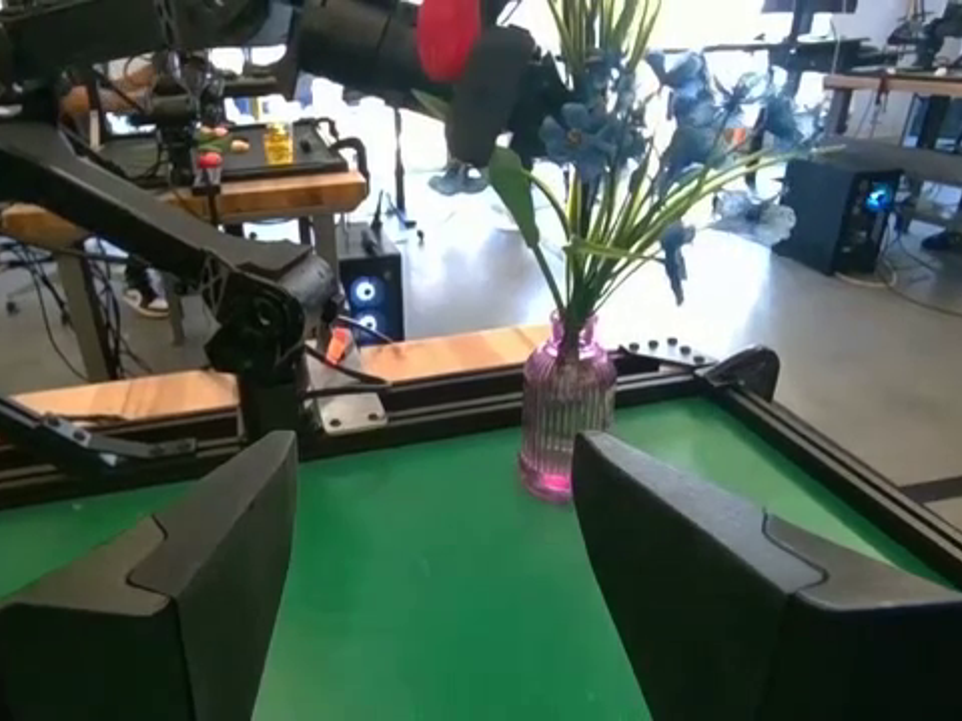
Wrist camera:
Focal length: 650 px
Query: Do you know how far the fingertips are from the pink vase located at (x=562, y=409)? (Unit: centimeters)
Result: 33.6cm
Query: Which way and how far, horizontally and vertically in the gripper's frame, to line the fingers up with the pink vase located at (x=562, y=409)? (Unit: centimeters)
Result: right by 10.2cm, down by 12.9cm
